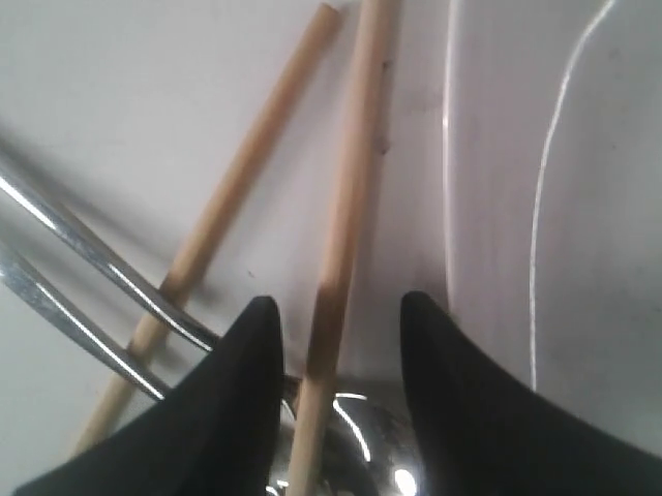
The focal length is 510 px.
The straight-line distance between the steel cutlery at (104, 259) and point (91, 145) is 3.2 centimeters.
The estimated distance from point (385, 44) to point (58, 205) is 10.0 centimeters.
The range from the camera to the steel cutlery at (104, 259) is 14.2 centimeters.
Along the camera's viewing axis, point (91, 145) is 14.4 centimeters out.
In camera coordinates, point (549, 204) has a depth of 12.6 centimeters.
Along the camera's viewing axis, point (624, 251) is 12.4 centimeters out.
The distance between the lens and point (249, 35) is 13.5 centimeters.
